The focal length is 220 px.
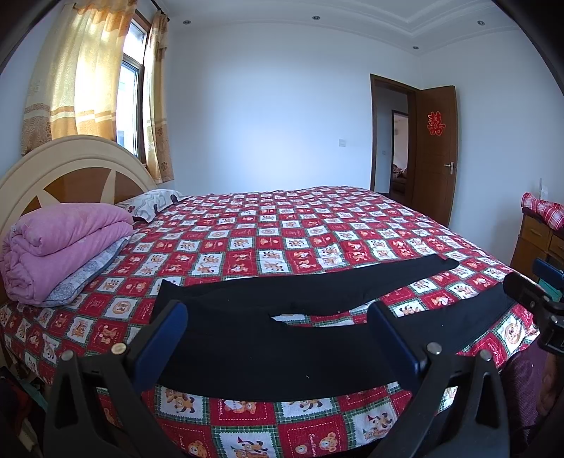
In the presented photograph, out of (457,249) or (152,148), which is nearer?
(457,249)

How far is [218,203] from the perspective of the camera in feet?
4.424

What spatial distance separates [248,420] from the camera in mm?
231

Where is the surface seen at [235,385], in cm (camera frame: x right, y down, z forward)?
(-6.2, 22.5, 27.6)

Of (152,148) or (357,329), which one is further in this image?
(152,148)

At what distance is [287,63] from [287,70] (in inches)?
4.26

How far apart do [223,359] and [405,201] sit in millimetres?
3530

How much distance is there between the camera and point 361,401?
0.244 metres

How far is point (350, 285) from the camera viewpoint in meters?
0.510

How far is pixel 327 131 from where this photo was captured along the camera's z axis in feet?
7.523

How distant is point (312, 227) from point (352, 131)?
207.4 centimetres

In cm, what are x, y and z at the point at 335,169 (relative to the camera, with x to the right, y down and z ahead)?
(73.1, -86.0, 248.4)

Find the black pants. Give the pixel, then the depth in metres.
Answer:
[282, 338], 0.356 metres

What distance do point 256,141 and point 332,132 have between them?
2.985ft

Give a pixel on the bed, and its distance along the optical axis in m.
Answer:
(282, 226), 0.926 m

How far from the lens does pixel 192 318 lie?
1.219 ft

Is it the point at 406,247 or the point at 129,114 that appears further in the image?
the point at 129,114

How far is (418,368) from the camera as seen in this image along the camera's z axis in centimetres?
5.9

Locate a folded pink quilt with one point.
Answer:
[63, 243]

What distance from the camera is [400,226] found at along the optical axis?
0.874 meters
